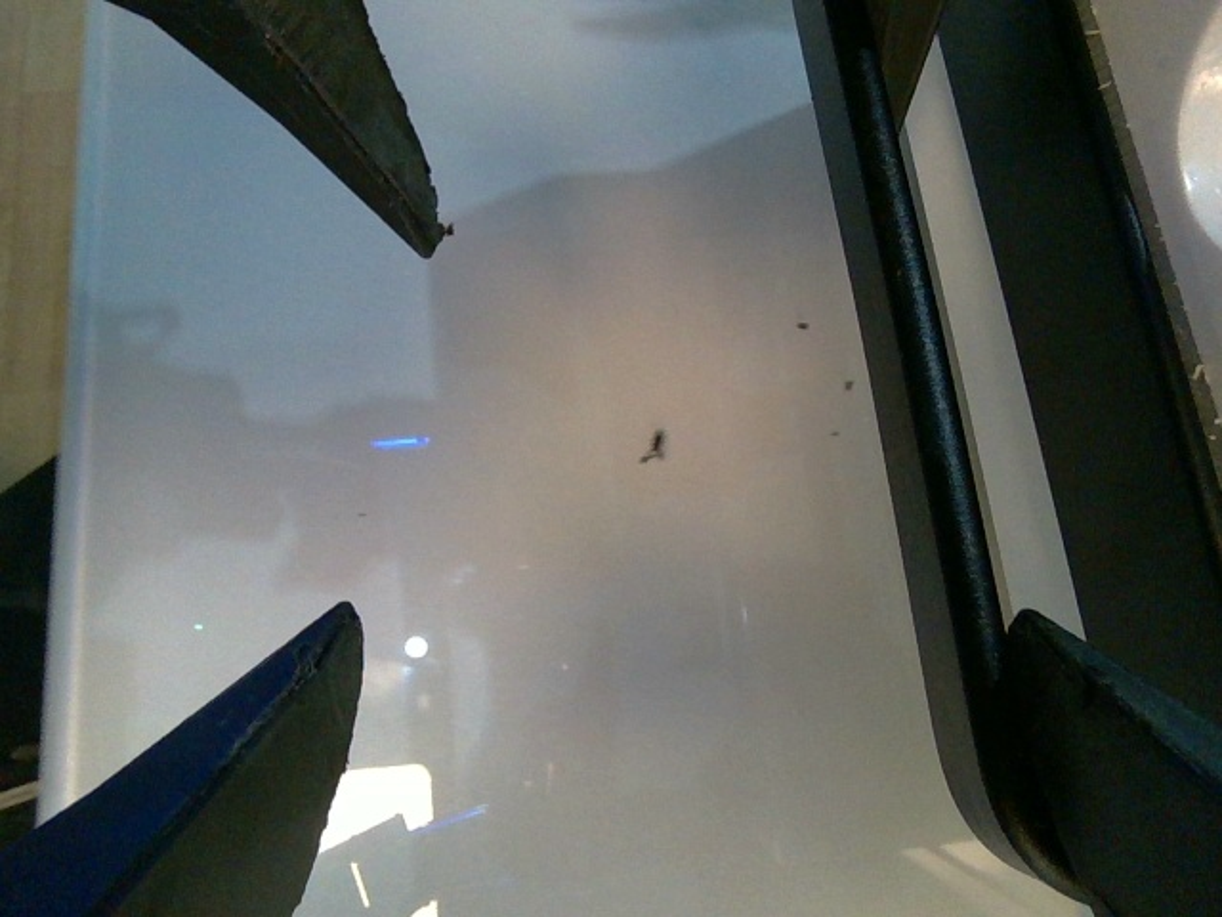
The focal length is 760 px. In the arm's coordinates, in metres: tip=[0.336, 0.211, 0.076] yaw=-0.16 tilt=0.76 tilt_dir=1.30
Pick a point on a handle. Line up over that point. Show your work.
Handle: pixel (919, 383)
Going straight down, the gripper lands at: (578, 639)
Offset right in the image: about 0.030 m
Offset up in the image: about 0.033 m
Image right, in the arm's axes = (cos(yaw), sin(yaw)) = (cos(-0.16), sin(-0.16)) = (0.987, -0.159)
Image up, in the arm's axes = (-sin(yaw), cos(yaw)) = (0.159, 0.987)
Move = offset right * image right + offset up * image up = 0.030 * (0.987, -0.159) + 0.033 * (0.159, 0.987) = (0.035, 0.028) m
Goal = tip + move = (0.336, 0.211) + (0.035, 0.028) = (0.371, 0.239) m
Distance to move = sqrt(0.035^2 + 0.028^2) = 0.045 m
Lined up already (within 0.02 m)? 0.045 >= 0.02, so no
